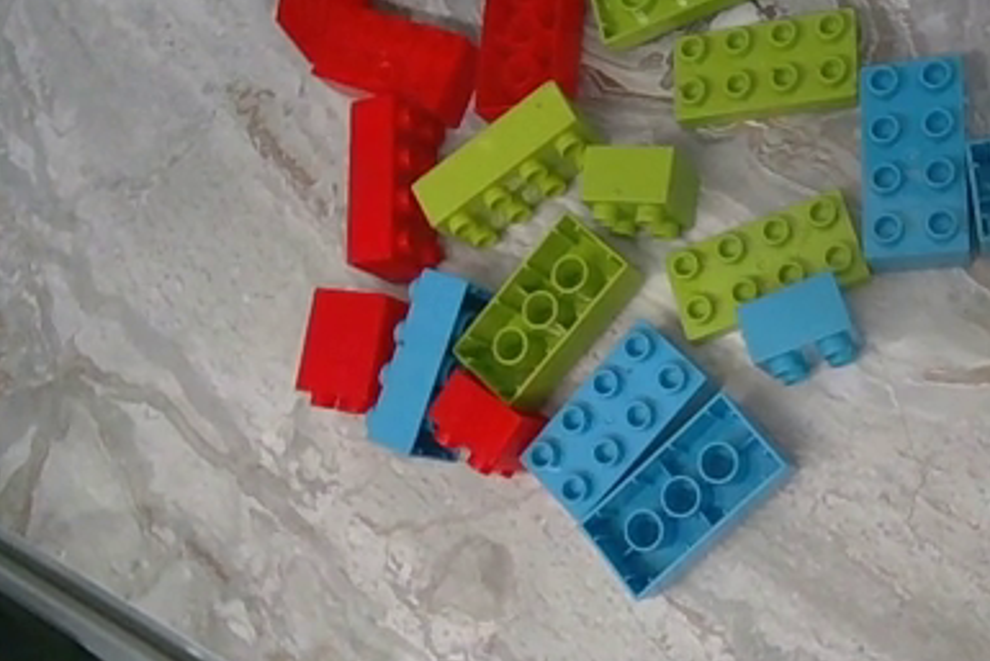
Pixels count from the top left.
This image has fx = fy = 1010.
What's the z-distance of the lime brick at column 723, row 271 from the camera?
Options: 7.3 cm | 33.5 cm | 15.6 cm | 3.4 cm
33.5 cm
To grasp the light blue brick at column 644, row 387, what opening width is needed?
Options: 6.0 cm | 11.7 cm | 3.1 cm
3.1 cm
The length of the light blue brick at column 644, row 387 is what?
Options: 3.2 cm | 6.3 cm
6.3 cm
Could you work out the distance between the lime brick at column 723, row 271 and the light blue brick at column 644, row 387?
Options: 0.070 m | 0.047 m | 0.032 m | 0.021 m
0.047 m
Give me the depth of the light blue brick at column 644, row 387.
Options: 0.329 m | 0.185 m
0.329 m
